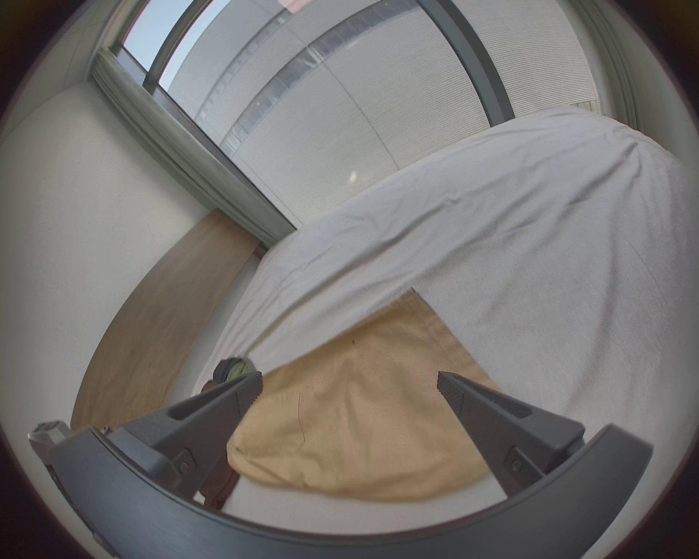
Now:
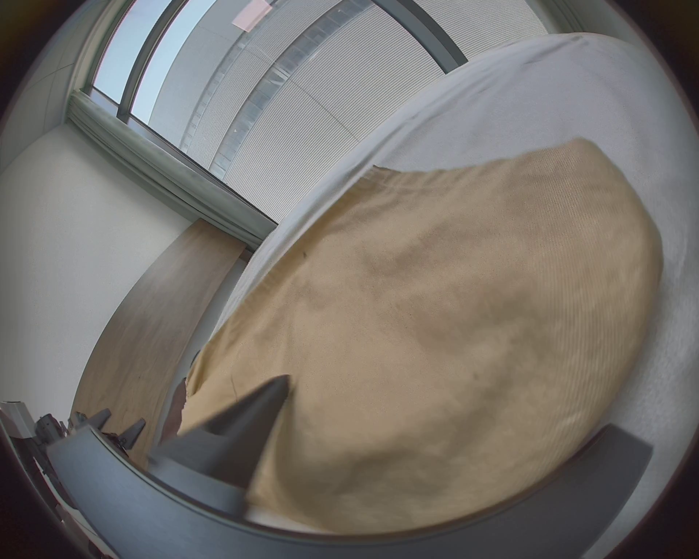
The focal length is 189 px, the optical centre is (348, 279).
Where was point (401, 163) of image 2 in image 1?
[437, 293]
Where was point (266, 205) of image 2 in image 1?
[286, 208]
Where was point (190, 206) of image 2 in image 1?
[210, 195]
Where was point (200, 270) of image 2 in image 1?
[214, 264]
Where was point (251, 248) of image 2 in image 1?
[265, 245]
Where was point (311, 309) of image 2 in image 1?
[366, 399]
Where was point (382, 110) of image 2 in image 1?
[419, 144]
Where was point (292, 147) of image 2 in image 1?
[322, 158]
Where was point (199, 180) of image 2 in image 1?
[223, 172]
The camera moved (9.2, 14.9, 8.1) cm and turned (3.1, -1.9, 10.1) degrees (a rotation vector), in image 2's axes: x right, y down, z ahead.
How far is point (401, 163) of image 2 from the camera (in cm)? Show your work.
Match in image 1: (437, 293)
Lens distortion: too large to triangulate
Estimated depth ≈ 19.8 cm
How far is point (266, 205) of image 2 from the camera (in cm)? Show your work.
Match in image 1: (286, 208)
Lens distortion: too large to triangulate
Estimated depth ≈ 111.0 cm
